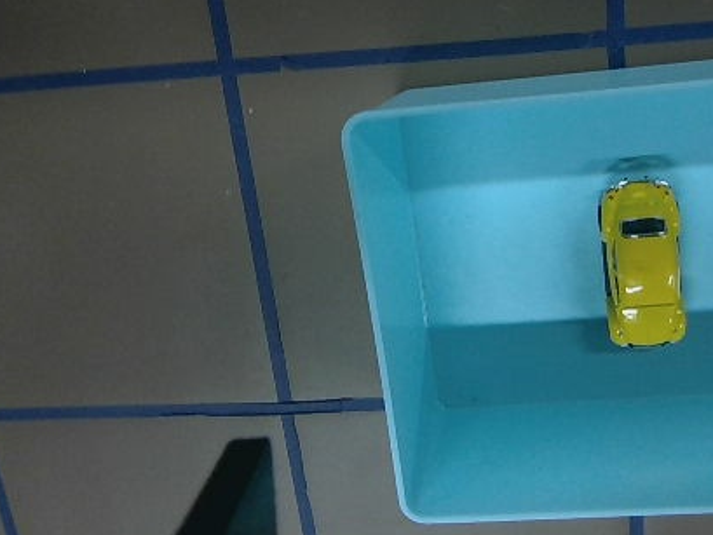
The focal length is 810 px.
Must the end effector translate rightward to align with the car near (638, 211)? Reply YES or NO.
YES
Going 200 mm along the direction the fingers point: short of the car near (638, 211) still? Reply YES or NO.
YES
